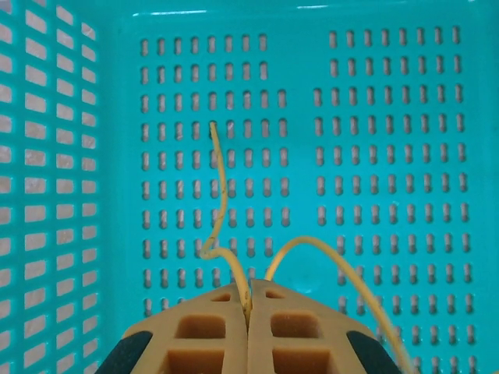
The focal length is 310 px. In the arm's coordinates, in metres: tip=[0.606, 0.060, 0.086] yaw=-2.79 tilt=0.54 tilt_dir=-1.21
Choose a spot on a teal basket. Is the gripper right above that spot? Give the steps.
Teal basket: pixel (354, 108)
Where the gripper would land: (251, 261)
Error right in the picture ≈ 0.053 m
Error up in the picture ≈ 0.078 m
Picture right, in the arm's axes = (cos(yaw), sin(yaw)) = (cos(-2.79), sin(-2.79)) = (-0.939, -0.344)
Picture up, in the arm's axes = (-sin(yaw), cos(yaw)) = (0.344, -0.939)
Move = error right * picture right + error up * picture up = 0.053 * (-0.939, -0.344) + 0.078 * (0.344, -0.939) = (-0.023, -0.091) m
Target = tip + move = (0.606, 0.060) + (-0.023, -0.091) = (0.583, -0.031) m
Length of the move = sqrt((-0.023)^2 + (-0.091)^2) = 0.094 m
Lined up (within 0.02 m)? 0.094 >= 0.02, so no
